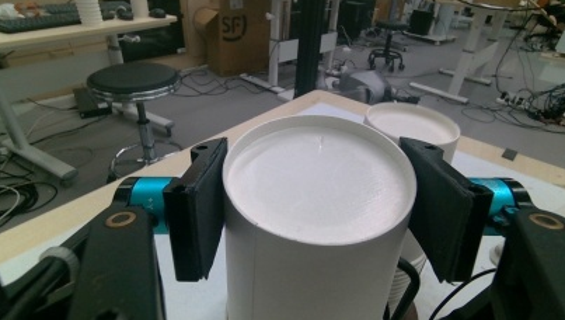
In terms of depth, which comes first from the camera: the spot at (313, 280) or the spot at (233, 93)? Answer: Pretty sure it's the spot at (313, 280).
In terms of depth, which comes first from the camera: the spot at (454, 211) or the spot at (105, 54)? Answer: Pretty sure it's the spot at (454, 211).
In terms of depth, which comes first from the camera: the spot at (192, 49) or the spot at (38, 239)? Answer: Pretty sure it's the spot at (38, 239).
